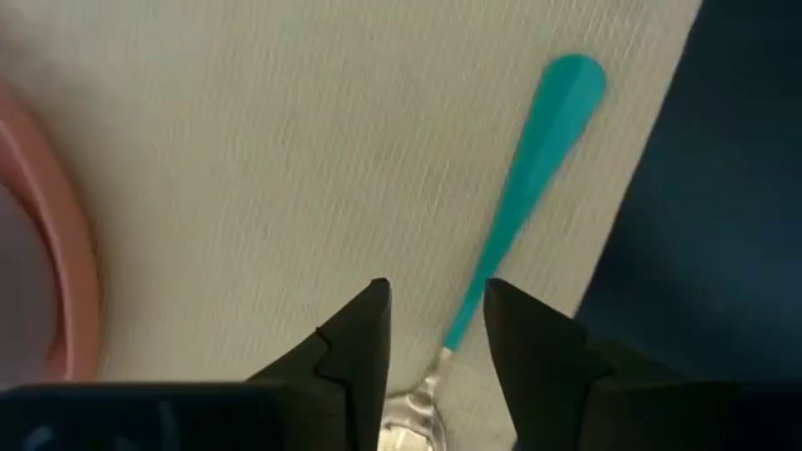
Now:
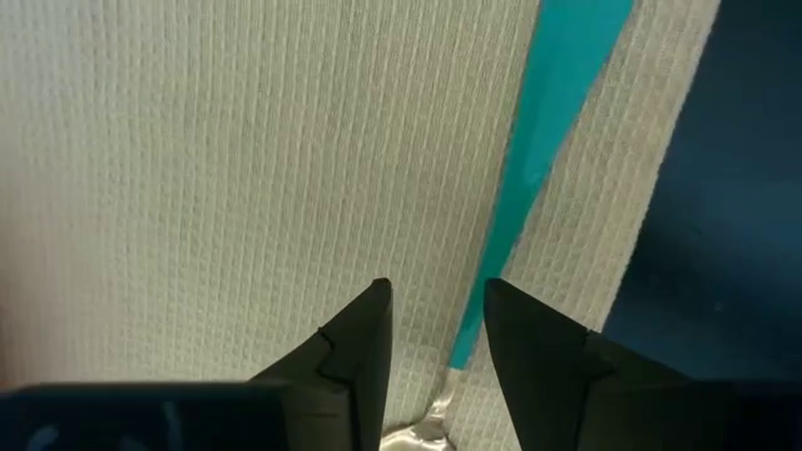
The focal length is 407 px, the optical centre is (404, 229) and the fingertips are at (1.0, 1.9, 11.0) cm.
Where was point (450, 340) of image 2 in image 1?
[445, 324]
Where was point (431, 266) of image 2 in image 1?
[433, 262]
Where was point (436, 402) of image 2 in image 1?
[428, 379]
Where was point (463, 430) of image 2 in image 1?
[448, 403]
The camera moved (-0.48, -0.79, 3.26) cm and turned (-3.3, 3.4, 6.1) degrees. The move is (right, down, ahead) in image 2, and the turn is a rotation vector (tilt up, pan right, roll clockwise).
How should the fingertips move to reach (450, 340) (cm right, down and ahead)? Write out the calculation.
Match in image 1: (445, 324)
Lens distortion: small
Corrected for the turn = (445, 324) rotated by (3.3, -3.4, -6.1) degrees = (429, 296)
Disparity in y = 296 - 340 = -44 px
Pixels from centre = 296 - 229 = 67 px
Depth = (focal length * move down - pixels from centre * move ahead) / disparity = (407 * (-0.79) - 67 * 3.26) / (-44) = (-321.53 - 218.42) / (-44) = -539.95 / (-44) = 12.3 cm
Right of the camera = (x - centre x) * depth / focal length = (450 - 404) * 12.3 / 407 = 1.4 cm
Down from the camera = (y - centre y) * depth / focal length = (340 - 229) * 12.3 / 407 = 3.4 cm
From the fingertips = (right, down, depth) - fingertips = (1.4, 3.4, 12.3) - (1.0, 1.9, 11.0) = (0.4, 1.5, 1.3) cm
If I closed now, would that point be between the fingertips? no
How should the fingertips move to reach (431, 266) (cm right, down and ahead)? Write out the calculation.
Match in image 1: (433, 262)
Lens distortion: small
Corrected for the turn = (433, 262) rotated by (3.3, -3.4, -6.1) degrees = (411, 237)
Disparity in y = 237 - 266 = -29 px
Pixels from centre = 237 - 229 = 8 px
Depth = (focal length * move down - pixels from centre * move ahead) / disparity = (407 * (-0.79) - 8 * 3.26) / (-29) = (-321.53 - 26.08) / (-29) = -347.61 / (-29) = 12.0 cm
Right of the camera = (x - centre x) * depth / focal length = (431 - 404) * 12.0 / 407 = 0.8 cm
Down from the camera = (y - centre y) * depth / focal length = (266 - 229) * 12.0 / 407 = 1.1 cm
From the fingertips = (right, down, depth) - fingertips = (0.8, 1.1, 12.0) - (1.0, 1.9, 11.0) = (-0.2, -0.8, 1.0) cm
If I closed now, would that point be between the fingertips? maybe
